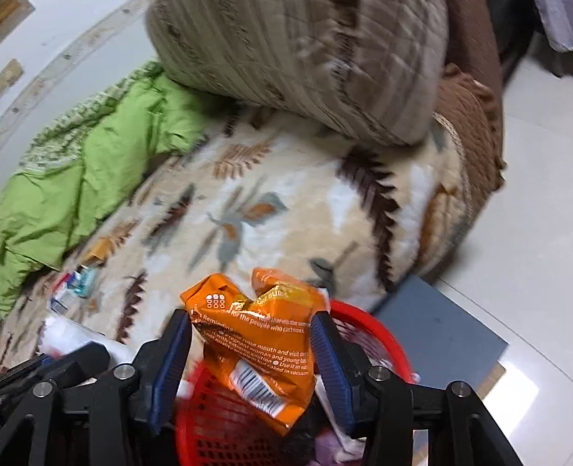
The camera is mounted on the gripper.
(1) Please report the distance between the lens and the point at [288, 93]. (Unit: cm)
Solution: 42
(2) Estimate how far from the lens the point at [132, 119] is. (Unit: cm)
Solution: 70
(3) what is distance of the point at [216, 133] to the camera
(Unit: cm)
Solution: 70
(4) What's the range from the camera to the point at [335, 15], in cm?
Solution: 22
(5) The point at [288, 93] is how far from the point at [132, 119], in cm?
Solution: 54
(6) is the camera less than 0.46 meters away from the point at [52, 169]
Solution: no
